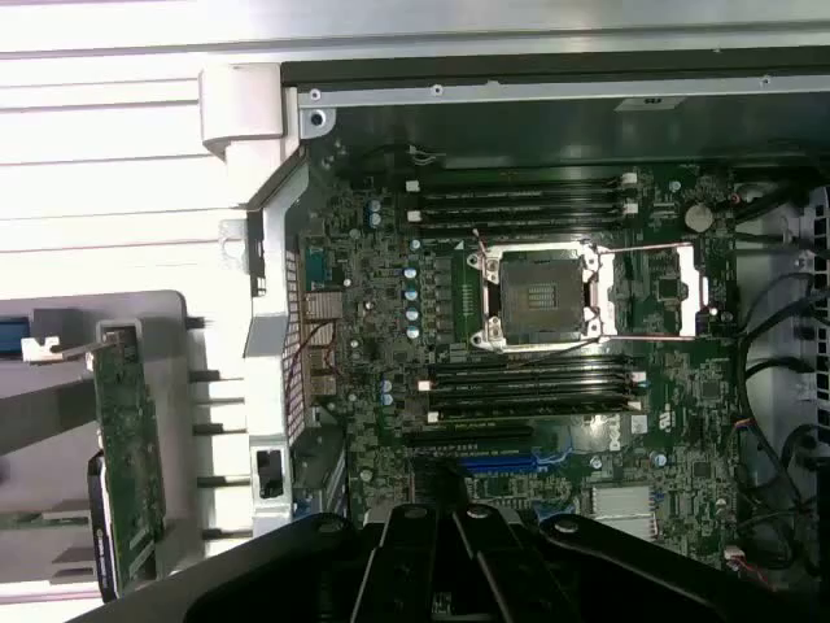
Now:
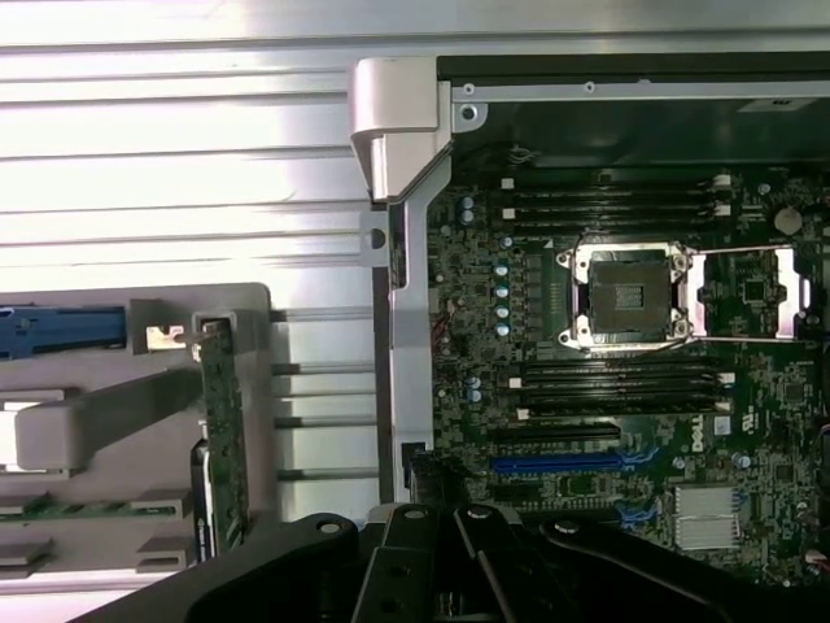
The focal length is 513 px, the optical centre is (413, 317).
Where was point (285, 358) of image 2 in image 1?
[203, 365]
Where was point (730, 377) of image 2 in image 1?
[642, 375]
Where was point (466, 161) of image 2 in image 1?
[367, 164]
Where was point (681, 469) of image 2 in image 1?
[598, 468]
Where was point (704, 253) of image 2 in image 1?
[613, 252]
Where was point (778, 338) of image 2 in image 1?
[686, 335]
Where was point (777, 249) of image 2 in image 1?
[679, 247]
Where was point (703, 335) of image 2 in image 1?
[615, 334]
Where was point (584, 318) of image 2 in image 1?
[496, 319]
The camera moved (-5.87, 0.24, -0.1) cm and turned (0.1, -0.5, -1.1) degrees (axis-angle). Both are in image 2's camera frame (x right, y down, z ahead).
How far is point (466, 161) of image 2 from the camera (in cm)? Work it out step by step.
Match in image 1: (367, 164)
Lens distortion: small
With the camera's turn undone = (367, 164) rotated by (-0.1, 0.5, 1.1) degrees = (374, 164)
Disparity in x = 374 − 466 = -92 px
Pixels from centre = 374 − 413 = -39 px
Depth = (focal length × move right − pixels from centre × move ahead) ÷ disparity = (513 × (-5.87) − (-39) × (-0.1)) ÷ (-92) = (-3011.31 − 3.9) ÷ (-92) = -3015.21 ÷ (-92) = 32.8 cm
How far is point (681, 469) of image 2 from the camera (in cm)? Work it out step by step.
Match in image 1: (598, 468)
Lens distortion: small
With the camera's turn undone = (598, 468) rotated by (-0.1, 0.5, 1.1) degrees = (600, 473)
Disparity in x = 600 − 681 = -81 px
Pixels from centre = 600 − 413 = 187 px
Depth = (focal length × move right − pixels from centre × move ahead) ÷ disparity = (513 × (-5.87) − 187 × (-0.1)) ÷ (-81) = (-3011.31 − (-18.7)) ÷ (-81) = -2992.61 ÷ (-81) = 36.9 cm
